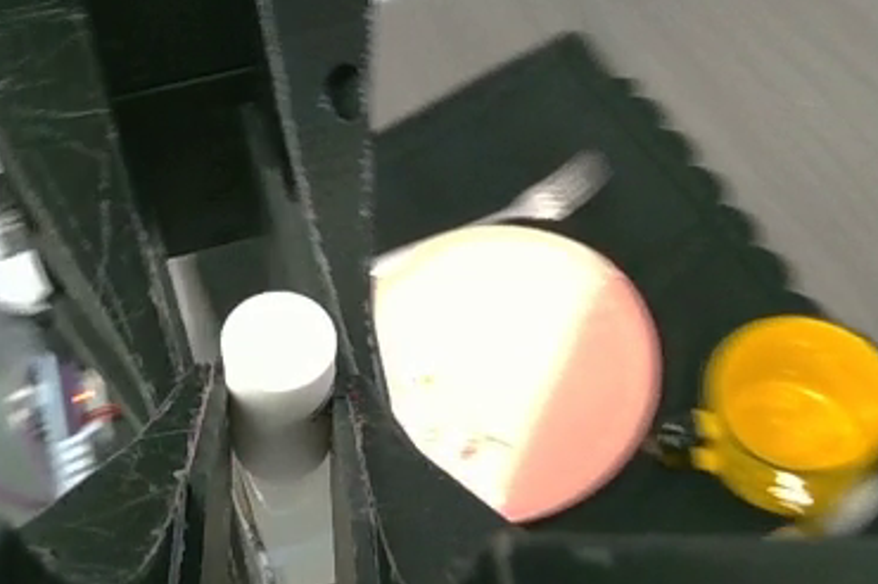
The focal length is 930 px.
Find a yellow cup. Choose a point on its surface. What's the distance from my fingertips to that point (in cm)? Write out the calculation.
Where the fingertips would meet: at (287, 391), depth ≈ 14.9 cm
Yellow cup: at (800, 421), depth ≈ 52.9 cm
Forward = object depth − fingertip depth = 52.9 − 14.9 = 38.0 cm
Right of the fingertips ≈ 28.7 cm
Down from the fingertips ≈ 6.4 cm
Distance = √(forward² + right² + down²) = √(38.0² + 28.7² + 6.4²) = 48.0 cm
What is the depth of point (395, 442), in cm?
11.0
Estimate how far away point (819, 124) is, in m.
0.632
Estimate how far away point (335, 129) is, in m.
0.156
